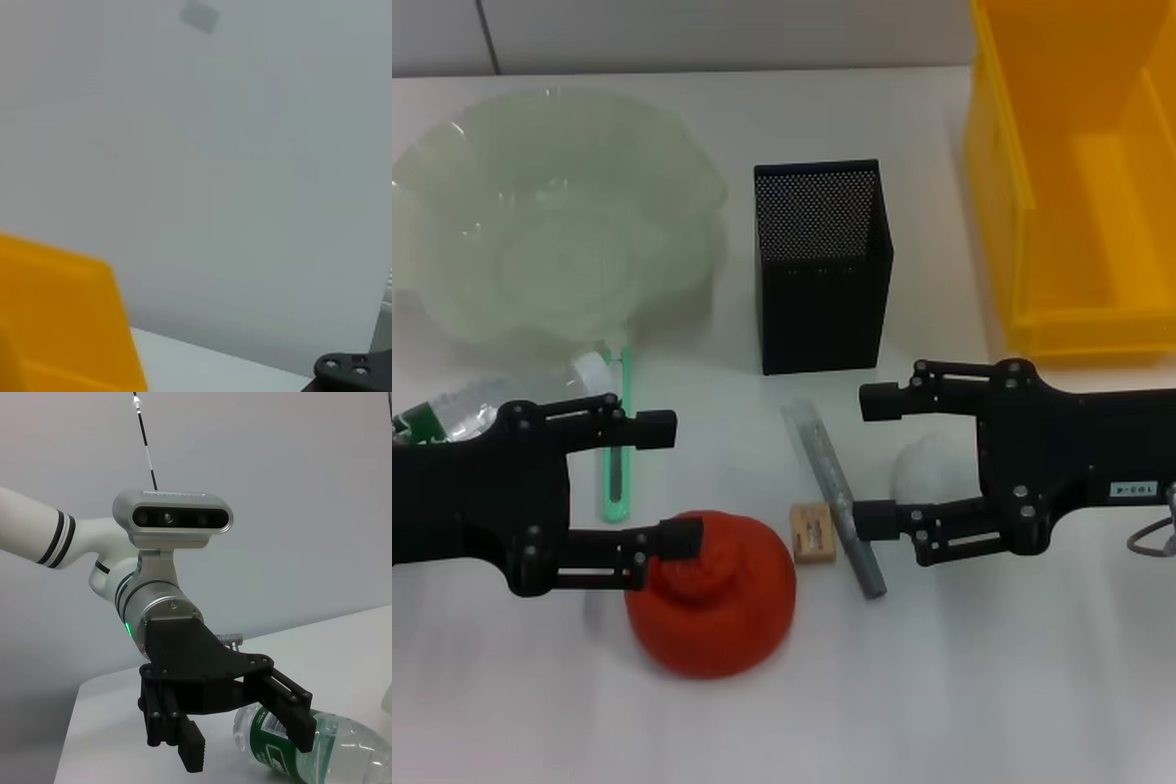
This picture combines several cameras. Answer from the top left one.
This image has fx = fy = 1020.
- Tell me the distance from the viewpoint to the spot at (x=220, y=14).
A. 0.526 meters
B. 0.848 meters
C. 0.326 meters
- B.
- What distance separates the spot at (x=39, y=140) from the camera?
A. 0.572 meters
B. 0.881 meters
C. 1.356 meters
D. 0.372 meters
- B.
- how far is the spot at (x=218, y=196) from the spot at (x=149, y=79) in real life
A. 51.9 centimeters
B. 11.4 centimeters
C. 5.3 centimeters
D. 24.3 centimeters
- B.
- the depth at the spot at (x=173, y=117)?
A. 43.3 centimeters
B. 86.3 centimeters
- B.
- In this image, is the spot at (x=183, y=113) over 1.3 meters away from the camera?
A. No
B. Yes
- A.
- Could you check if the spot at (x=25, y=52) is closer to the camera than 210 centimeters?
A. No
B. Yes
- B.
